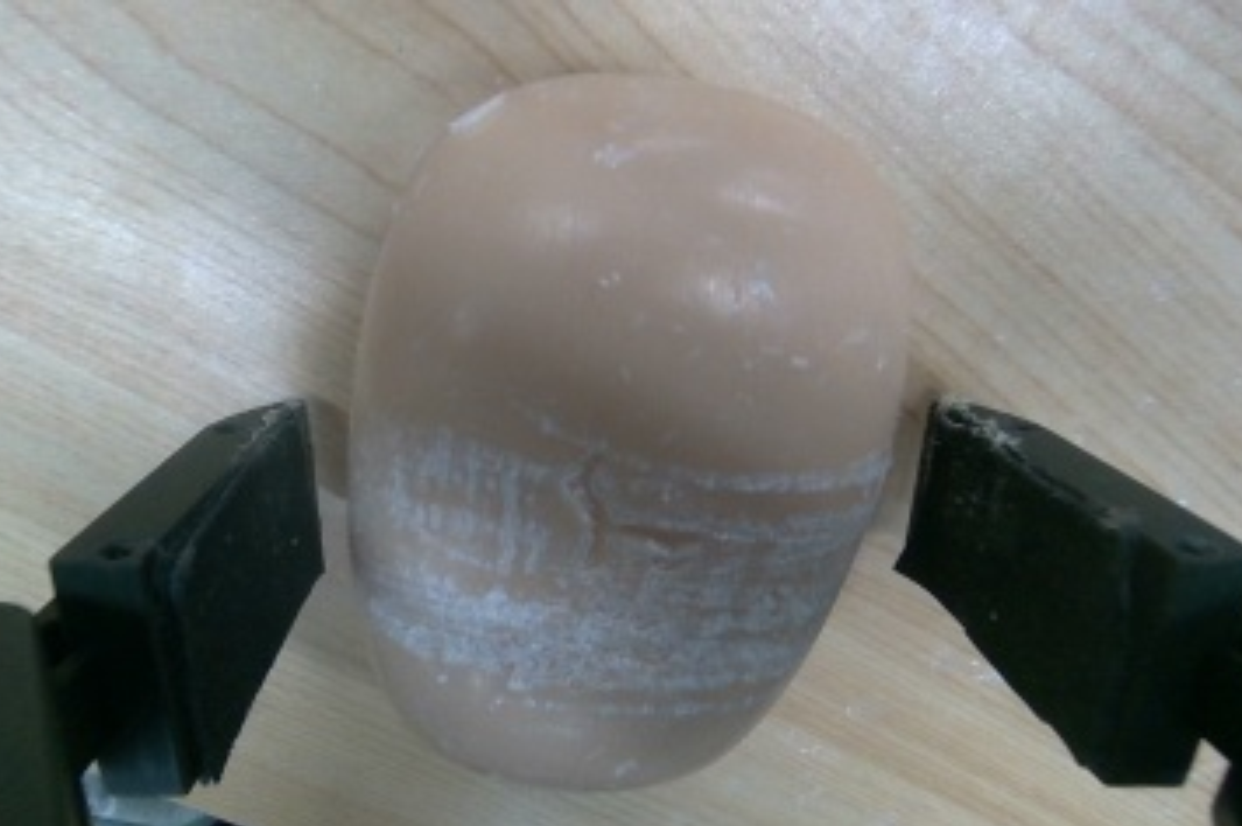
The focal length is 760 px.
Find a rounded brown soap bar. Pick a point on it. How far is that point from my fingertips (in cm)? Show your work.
Where the fingertips would meet: pixel (632, 463), depth ≈ 11.2 cm
Rounded brown soap bar: pixel (631, 348), depth ≈ 6.9 cm
Forward = object depth - fingertip depth = 6.9 - 11.2 = -4.3 cm
Right of the fingertips ≈ -0.4 cm
Down from the fingertips ≈ -1.3 cm
Total distance = √(forward² + right² + down²) = √((-4.3)² + (-0.4)² + (-1.3)²) = 4.5 cm
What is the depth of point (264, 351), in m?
0.10
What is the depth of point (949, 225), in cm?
8.7
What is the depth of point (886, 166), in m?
0.08
